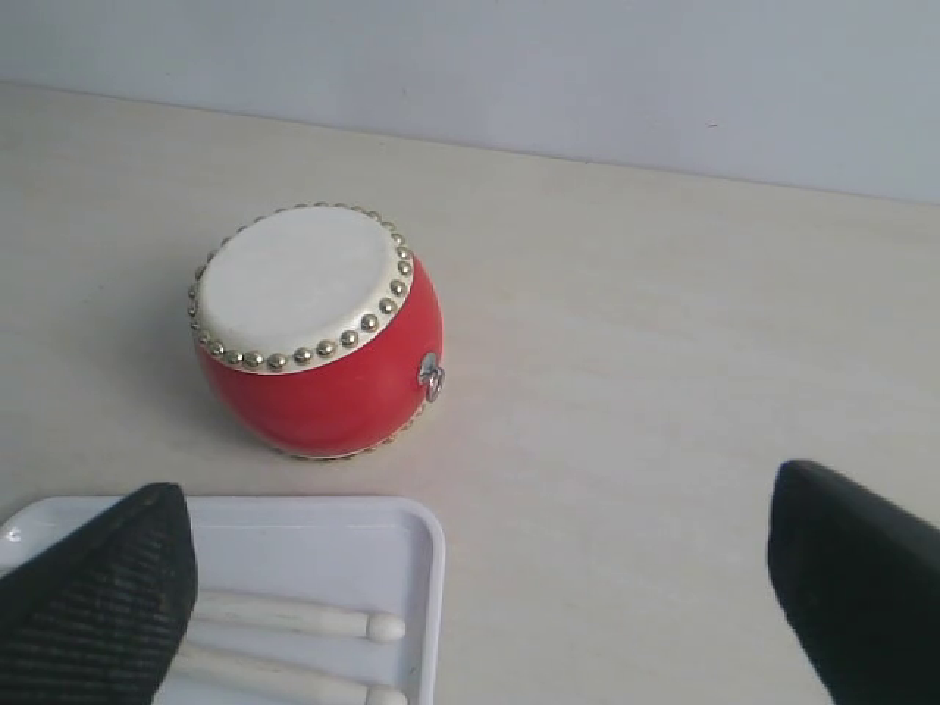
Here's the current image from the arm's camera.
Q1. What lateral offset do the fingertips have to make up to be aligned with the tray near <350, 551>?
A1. The left/right gap between the gripper fingers and the tray near <350, 551> measures 63 millimetres to the left.

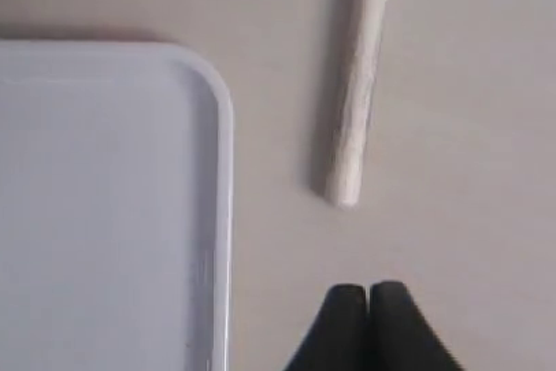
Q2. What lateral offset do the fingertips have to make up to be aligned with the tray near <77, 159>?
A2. The left/right gap between the gripper fingers and the tray near <77, 159> measures 123 millimetres to the left.

